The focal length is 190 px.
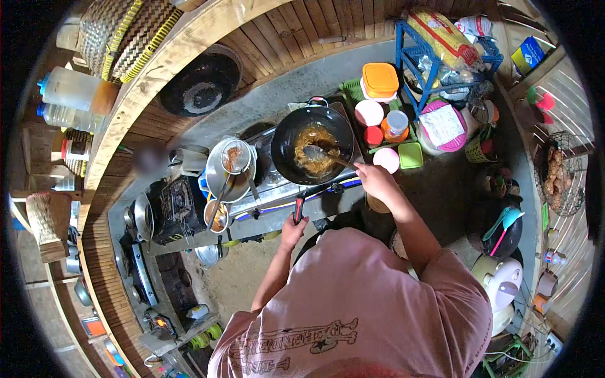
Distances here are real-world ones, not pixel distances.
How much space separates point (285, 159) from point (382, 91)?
51.8cm

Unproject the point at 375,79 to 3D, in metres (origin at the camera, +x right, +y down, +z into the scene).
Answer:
(0.301, -0.503, 0.684)

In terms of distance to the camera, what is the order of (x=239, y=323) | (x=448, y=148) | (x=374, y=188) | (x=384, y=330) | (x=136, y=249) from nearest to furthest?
(x=384, y=330), (x=239, y=323), (x=374, y=188), (x=448, y=148), (x=136, y=249)

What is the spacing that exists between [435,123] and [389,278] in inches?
23.81

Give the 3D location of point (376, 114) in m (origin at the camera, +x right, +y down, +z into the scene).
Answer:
(0.309, -0.359, 0.751)

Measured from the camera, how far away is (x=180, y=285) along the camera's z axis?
6.921 ft

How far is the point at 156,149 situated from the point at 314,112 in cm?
82.2

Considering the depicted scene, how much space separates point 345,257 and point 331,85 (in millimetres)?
815

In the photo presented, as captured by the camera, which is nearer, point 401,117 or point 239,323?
point 239,323

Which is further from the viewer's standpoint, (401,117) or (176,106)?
(401,117)

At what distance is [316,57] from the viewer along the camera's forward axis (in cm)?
62.2

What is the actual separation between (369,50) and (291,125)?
474 mm

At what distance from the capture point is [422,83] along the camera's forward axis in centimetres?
54.4

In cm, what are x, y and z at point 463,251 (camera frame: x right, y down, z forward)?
(81.5, 28.1, 71.3)

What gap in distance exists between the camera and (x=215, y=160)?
85.8 centimetres

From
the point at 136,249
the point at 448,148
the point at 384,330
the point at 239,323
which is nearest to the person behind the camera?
the point at 384,330

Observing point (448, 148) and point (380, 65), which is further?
point (380, 65)

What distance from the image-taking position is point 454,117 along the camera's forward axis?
54.5cm

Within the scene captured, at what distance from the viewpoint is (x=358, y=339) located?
0.629 feet

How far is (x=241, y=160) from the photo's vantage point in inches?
31.79

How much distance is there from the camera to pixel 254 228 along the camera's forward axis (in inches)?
39.89

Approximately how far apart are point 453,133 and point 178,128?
4.096 feet

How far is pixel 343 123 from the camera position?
72.3 centimetres
